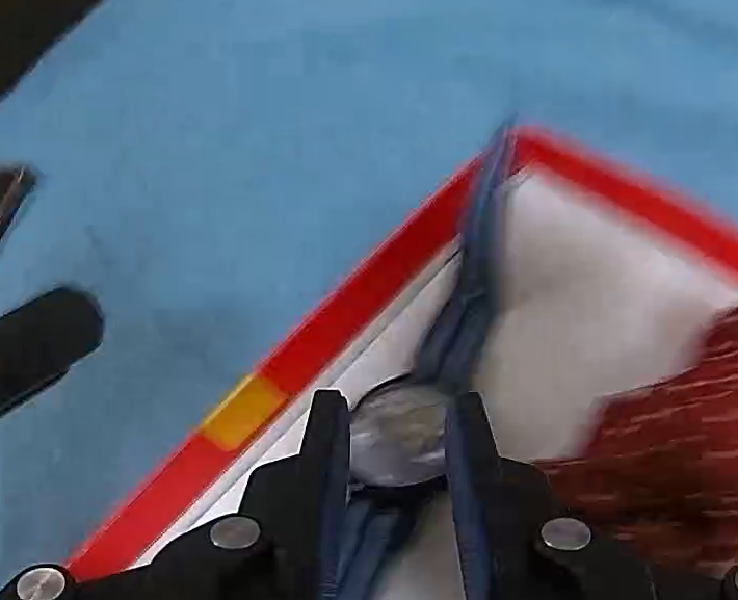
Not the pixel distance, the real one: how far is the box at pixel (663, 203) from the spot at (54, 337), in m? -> 0.171 metres
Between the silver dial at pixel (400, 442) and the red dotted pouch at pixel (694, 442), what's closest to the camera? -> The red dotted pouch
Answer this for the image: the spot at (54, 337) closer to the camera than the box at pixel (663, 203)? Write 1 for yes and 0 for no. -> 1
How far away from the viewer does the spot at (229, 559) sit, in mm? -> 76 millimetres
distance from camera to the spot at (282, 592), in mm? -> 75 millimetres
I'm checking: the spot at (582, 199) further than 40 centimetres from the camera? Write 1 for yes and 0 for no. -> 0
